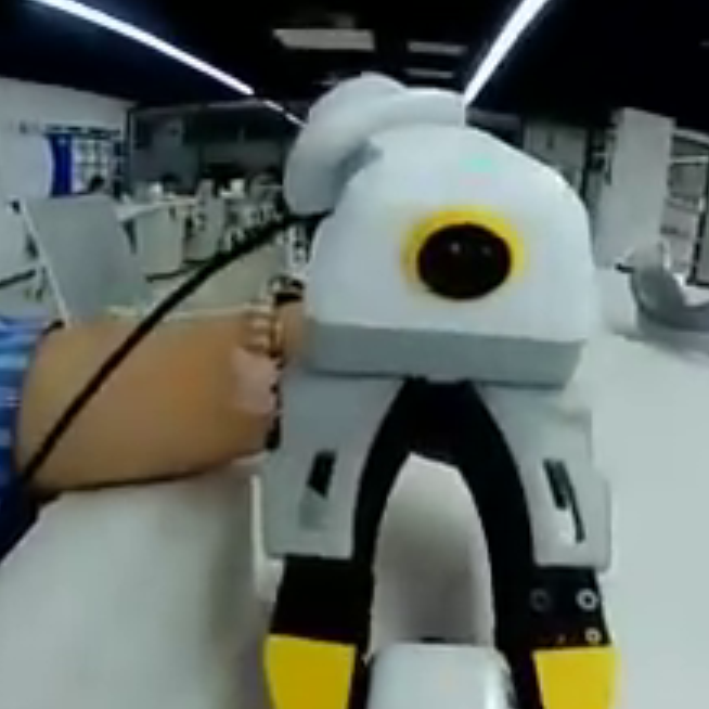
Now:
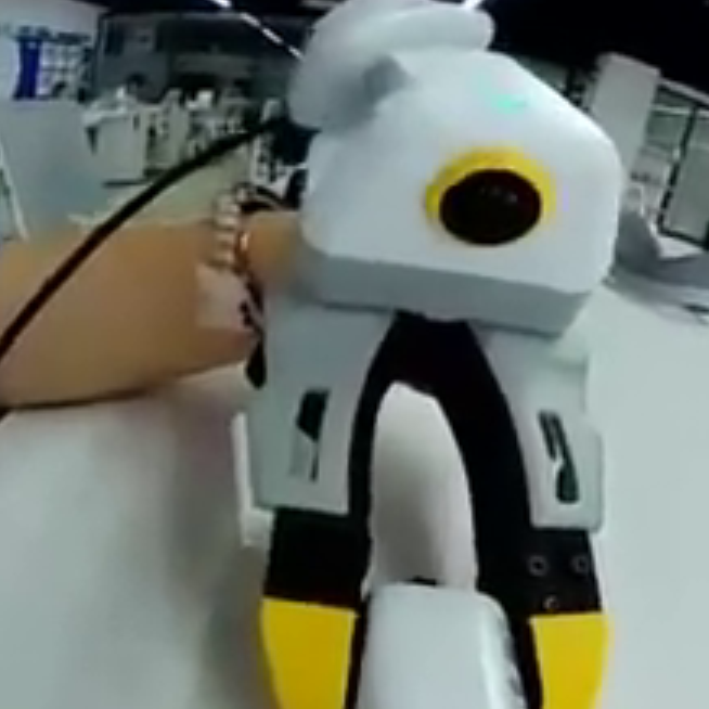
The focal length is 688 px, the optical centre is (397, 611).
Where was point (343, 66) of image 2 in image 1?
[328, 148]
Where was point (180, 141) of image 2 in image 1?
[217, 232]
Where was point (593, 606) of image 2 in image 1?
[600, 641]
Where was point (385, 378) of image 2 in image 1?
[398, 444]
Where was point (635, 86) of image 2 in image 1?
[652, 139]
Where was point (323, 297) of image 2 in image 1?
[322, 365]
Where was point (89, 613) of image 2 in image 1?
[124, 673]
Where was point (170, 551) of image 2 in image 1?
[201, 616]
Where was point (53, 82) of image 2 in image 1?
[88, 178]
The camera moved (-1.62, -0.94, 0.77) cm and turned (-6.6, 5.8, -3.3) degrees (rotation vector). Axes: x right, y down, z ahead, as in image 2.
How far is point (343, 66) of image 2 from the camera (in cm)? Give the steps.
In image 1: (328, 148)
Lens distortion: too large to triangulate
Estimated depth ~ 12.8 cm
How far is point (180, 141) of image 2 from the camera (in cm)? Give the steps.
In image 1: (217, 232)
Lens distortion: too large to triangulate
Estimated depth ~ 453.0 cm
